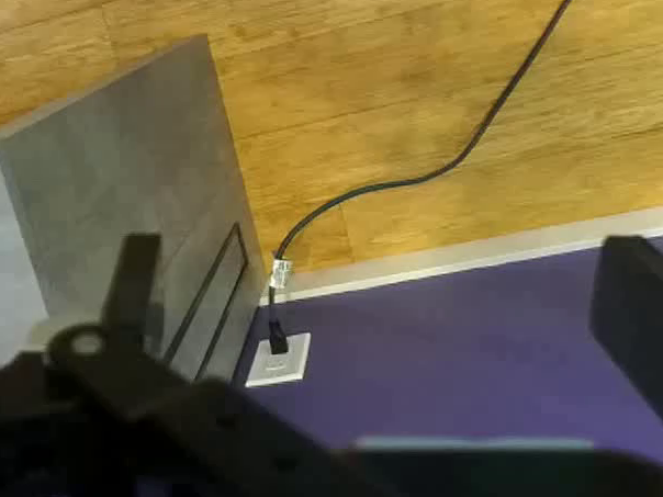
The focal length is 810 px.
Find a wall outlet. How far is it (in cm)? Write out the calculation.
Position in the image: (276, 370)
Edges: (251, 365), (308, 355)
Size in the image = sqrt((308 - 251)^2 + (365 - 355)^2) = 58 px
Real size ≈ 7.9 cm
Depth = focal length * real size / size in the image = 810 * 7.9 / 58 = 110.3 cm
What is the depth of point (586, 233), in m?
1.215
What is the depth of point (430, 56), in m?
1.205
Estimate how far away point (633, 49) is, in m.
1.151
